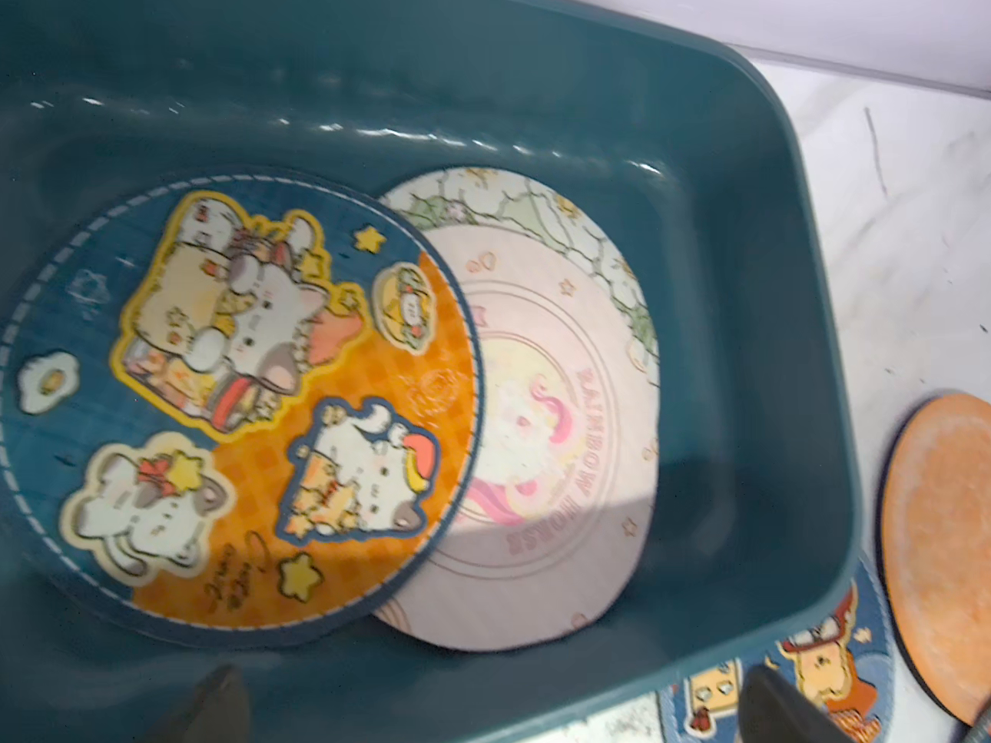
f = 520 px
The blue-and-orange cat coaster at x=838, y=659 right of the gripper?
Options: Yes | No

Yes

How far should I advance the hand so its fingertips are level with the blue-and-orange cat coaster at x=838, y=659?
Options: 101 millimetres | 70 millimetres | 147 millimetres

147 millimetres

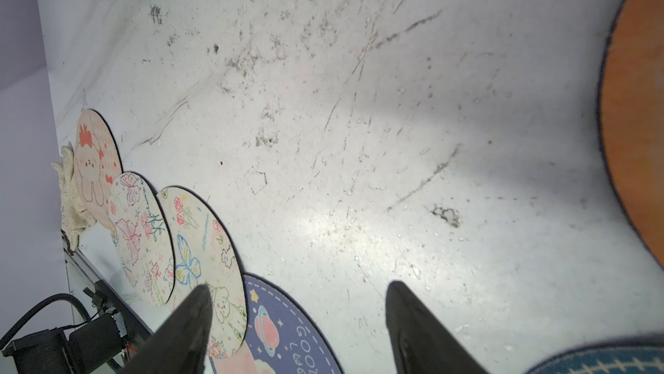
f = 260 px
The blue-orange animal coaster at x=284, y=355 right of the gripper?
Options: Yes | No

No

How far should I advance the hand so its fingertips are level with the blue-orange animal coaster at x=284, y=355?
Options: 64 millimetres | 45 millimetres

64 millimetres

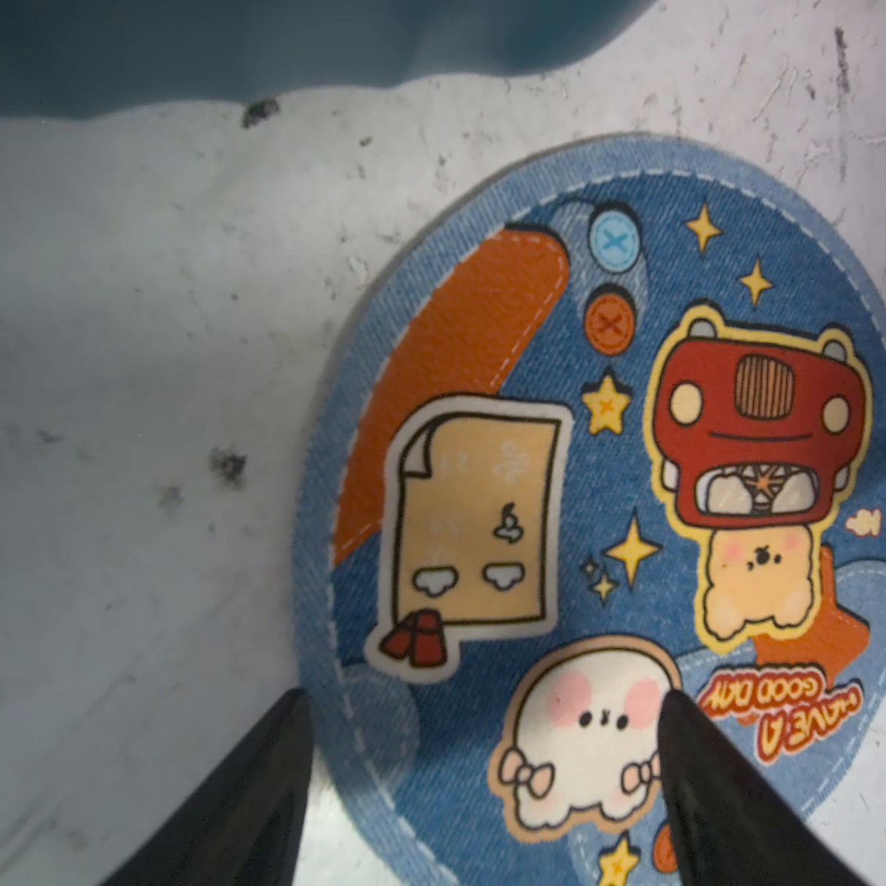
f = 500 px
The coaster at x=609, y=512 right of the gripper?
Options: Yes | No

Yes

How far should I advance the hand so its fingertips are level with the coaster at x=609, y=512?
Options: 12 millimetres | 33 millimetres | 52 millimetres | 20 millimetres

33 millimetres

